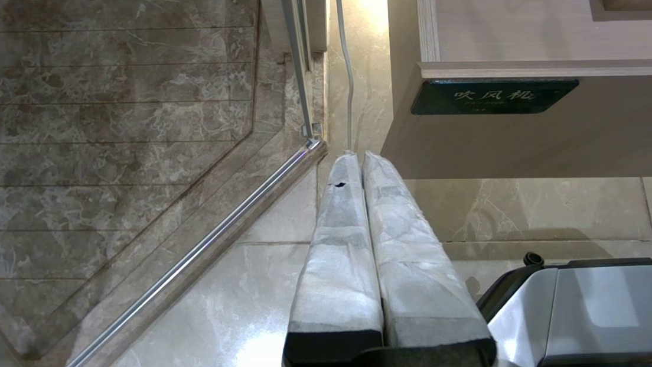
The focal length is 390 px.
Could you estimate how far pixel <532, 135> is from the camera, in cm? Round it. Return JSON. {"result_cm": 32}
Estimate the true distance between pixel <52, 178> and pixel <419, 190>. In cm, please. Round it. Return JSON. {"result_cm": 61}
Looking at this photo, what's the depth of pixel <640, 98>, in cm? Round it. Return JSON. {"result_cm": 26}
what's the real distance pixel <595, 214> to pixel <189, 224>
In cm, please. Round it. Return JSON. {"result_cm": 67}
Guess how far pixel <189, 224> is from the lens. In cm, please. Round it. Return JSON. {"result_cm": 61}
Looking at this photo, what's the depth of pixel <52, 178>, in cm? Round it. Return JSON. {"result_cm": 63}
how far away is pixel <343, 41> from the camera in this shot
In cm, please. Round it. Return JSON. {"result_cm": 71}
